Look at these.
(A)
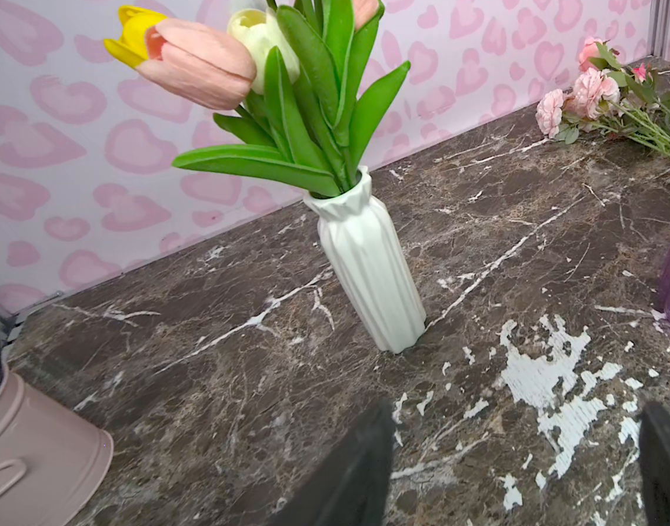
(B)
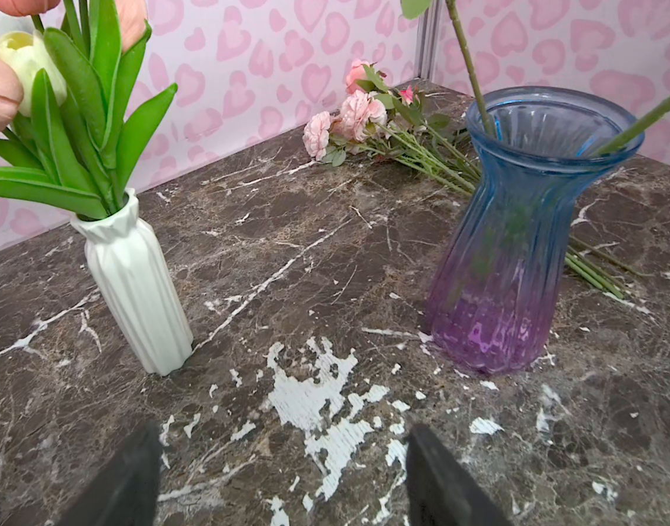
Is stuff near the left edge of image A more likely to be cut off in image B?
Yes.
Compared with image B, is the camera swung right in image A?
No.
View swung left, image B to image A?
Yes.
